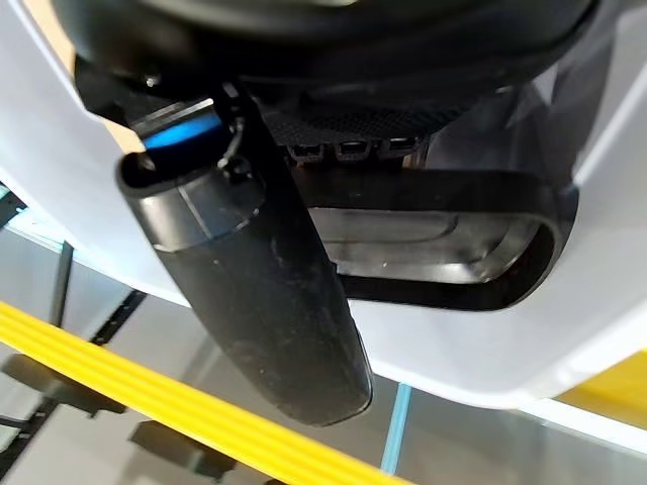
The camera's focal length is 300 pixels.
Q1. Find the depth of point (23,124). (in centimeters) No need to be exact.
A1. Around 22 centimeters.

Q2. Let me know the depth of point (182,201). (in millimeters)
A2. Around 50 millimeters.

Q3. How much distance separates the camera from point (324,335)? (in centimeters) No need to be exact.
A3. Around 7 centimeters.

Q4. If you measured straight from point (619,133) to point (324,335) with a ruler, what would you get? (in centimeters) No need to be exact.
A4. Around 18 centimeters.

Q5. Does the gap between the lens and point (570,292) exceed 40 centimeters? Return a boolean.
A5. False

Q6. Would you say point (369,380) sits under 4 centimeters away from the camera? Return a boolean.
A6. False

